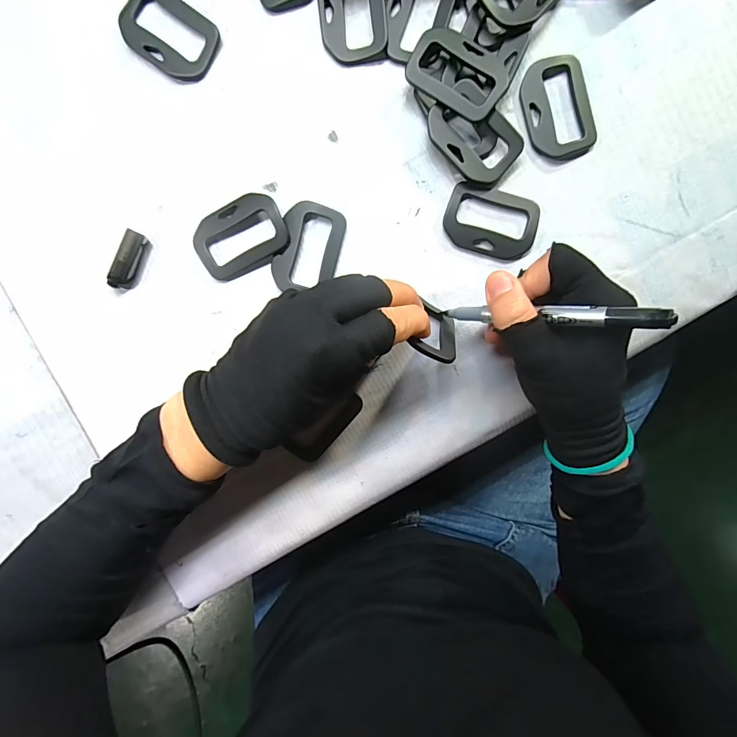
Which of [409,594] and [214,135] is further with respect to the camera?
[409,594]

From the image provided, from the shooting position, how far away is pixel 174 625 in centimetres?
107.3

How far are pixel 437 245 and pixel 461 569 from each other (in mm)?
289

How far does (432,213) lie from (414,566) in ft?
0.991

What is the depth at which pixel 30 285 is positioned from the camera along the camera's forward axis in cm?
26.1

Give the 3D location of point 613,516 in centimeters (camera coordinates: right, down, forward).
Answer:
(15.5, 9.4, 24.7)

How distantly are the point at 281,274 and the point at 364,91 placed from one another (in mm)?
132

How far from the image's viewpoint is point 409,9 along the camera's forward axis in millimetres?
250

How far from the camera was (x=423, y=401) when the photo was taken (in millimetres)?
272

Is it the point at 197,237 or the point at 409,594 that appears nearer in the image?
the point at 197,237

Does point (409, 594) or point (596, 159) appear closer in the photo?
point (596, 159)

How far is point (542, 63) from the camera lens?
248 mm

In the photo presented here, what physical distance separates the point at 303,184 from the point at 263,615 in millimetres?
401

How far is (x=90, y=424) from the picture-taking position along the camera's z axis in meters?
0.267

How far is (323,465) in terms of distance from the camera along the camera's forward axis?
274 millimetres

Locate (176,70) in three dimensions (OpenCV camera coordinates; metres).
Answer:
(-0.125, -0.193, 0.252)

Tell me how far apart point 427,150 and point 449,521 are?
13.43 inches

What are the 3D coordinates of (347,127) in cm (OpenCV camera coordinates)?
(-1.4, -15.9, 25.7)

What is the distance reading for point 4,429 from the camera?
266 mm

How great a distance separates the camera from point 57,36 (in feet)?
0.823

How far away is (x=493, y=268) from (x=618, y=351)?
0.094 metres
